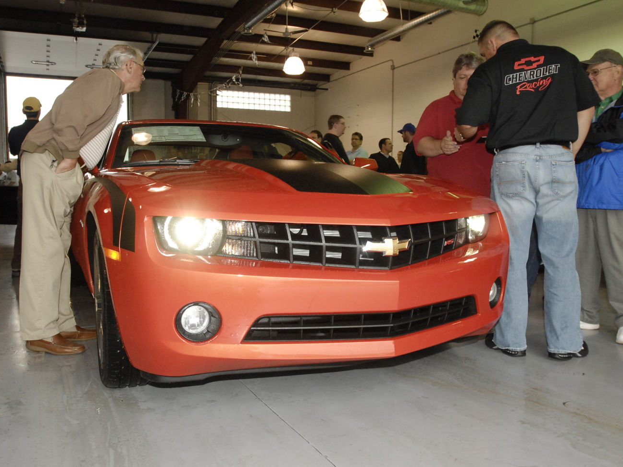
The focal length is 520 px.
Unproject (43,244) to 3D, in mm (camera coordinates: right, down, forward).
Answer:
(-1242, 52, 2419)

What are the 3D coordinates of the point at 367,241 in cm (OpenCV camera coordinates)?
(19, 3, 174)

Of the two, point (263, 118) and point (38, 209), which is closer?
point (38, 209)

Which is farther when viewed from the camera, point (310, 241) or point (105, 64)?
point (105, 64)

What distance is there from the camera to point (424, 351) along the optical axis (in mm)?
2266

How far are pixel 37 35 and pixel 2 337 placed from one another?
1085cm

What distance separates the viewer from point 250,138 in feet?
9.81

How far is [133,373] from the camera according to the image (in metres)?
1.94

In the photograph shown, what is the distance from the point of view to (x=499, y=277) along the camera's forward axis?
212 centimetres

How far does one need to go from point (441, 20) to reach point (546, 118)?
1052 centimetres

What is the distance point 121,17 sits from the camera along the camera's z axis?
12.3 m

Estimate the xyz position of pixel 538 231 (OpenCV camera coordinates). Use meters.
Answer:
(1.03, -0.01, 2.38)

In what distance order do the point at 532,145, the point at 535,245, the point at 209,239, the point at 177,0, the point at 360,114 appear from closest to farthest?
the point at 209,239 < the point at 532,145 < the point at 535,245 < the point at 177,0 < the point at 360,114

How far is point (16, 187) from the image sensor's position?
15.7 feet

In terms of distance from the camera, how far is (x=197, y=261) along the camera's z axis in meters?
1.61

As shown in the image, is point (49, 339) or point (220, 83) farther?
point (220, 83)

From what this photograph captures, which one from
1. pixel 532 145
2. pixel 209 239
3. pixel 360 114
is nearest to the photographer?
pixel 209 239

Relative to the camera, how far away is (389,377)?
2.13 meters

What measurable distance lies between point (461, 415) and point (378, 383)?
15.2 inches

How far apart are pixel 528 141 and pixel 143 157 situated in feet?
6.07

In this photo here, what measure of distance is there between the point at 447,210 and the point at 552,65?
86 centimetres

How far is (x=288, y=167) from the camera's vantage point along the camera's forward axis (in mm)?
2194

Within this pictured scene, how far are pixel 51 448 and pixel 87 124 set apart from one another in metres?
1.36
